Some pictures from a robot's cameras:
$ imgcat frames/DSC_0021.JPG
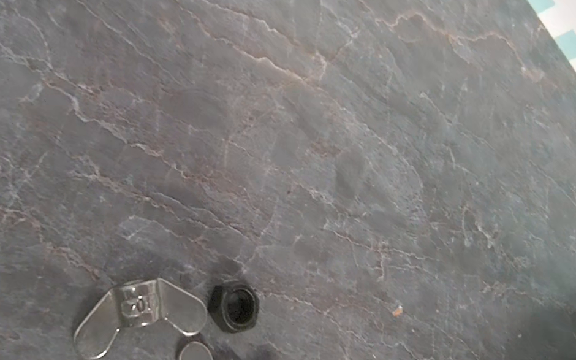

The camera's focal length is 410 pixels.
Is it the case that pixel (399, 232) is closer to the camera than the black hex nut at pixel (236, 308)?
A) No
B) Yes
A
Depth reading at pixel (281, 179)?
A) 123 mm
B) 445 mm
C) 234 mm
C
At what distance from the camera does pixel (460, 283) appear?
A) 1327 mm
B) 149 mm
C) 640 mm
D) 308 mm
D
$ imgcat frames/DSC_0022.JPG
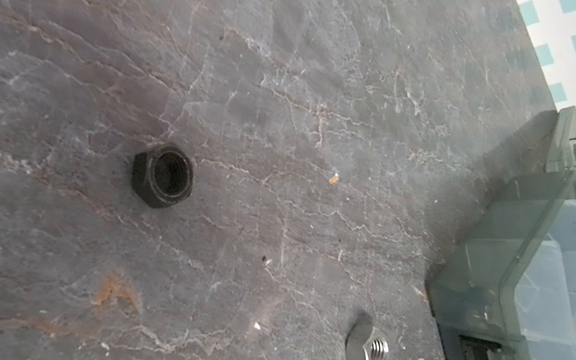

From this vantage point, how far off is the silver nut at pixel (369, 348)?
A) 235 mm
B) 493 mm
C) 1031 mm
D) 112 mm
A
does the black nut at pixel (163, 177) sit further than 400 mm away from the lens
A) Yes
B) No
B
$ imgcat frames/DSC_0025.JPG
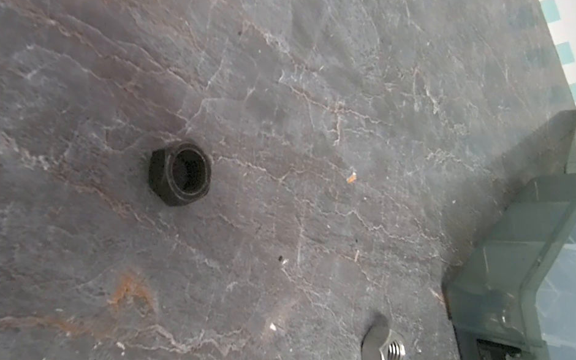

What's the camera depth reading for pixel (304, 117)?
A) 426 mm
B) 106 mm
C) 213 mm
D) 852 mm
C
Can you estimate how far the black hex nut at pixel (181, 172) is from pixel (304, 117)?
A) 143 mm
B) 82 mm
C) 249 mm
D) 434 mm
B
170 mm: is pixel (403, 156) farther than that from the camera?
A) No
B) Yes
B
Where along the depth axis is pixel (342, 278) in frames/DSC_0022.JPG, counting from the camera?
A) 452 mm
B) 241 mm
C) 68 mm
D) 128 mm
B
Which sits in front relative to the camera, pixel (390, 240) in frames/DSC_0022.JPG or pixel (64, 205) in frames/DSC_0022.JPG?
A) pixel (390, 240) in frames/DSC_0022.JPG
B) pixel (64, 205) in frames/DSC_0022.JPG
B
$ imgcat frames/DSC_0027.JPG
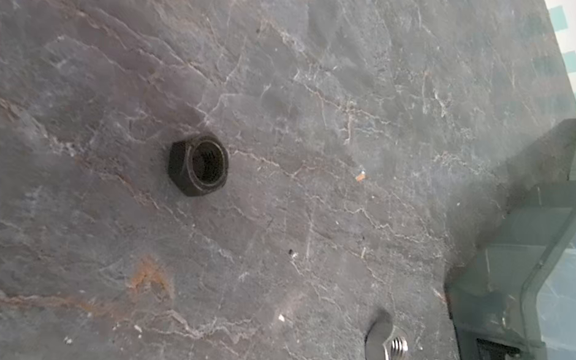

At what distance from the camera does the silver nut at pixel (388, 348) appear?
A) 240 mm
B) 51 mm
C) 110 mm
A
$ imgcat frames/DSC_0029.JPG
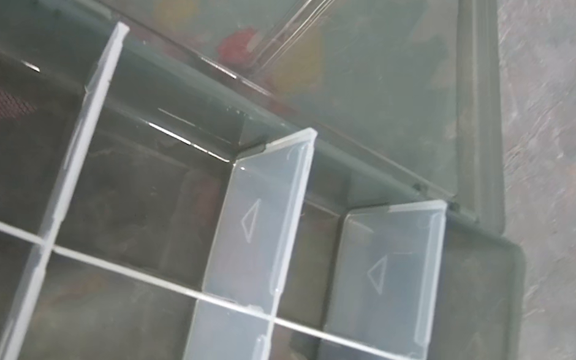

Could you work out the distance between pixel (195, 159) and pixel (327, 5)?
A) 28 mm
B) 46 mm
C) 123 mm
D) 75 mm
C
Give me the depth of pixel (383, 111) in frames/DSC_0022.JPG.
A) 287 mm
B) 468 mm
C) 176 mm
A
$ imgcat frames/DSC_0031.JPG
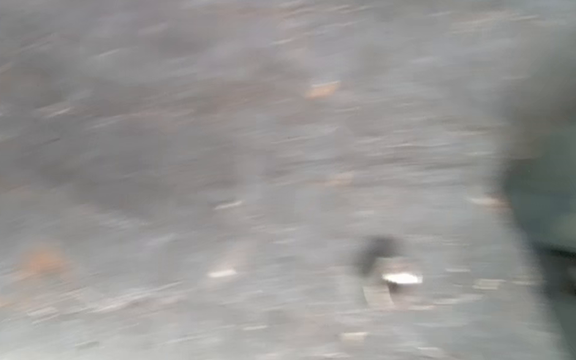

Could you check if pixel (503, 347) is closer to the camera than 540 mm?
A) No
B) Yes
B
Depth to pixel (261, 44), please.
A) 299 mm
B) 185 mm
B
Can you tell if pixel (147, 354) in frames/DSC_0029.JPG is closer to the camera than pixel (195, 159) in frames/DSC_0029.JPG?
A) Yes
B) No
A
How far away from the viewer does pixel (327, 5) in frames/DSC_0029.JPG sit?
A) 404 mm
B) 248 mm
B
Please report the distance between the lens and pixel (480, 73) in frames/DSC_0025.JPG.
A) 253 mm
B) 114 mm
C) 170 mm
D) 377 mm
D
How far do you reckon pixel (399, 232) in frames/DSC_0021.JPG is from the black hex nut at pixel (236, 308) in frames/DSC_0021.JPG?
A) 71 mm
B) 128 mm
B
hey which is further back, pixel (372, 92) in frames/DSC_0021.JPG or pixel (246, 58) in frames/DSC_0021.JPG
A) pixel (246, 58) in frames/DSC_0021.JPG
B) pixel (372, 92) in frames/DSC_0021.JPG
B
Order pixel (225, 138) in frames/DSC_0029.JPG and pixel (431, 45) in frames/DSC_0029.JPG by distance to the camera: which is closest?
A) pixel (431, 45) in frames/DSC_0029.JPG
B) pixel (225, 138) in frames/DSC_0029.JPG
B
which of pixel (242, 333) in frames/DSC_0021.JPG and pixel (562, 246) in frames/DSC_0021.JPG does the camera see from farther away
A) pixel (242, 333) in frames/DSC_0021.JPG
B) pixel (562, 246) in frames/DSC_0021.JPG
B
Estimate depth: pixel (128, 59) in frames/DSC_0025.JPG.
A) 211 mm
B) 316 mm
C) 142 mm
C
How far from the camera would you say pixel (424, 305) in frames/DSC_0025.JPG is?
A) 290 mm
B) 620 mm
A
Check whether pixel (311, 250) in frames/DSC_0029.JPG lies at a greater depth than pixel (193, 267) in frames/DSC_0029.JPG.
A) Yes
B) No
A
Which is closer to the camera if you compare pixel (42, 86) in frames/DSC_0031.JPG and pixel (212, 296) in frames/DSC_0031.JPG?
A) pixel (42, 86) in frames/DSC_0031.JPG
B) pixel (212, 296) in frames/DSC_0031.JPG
A
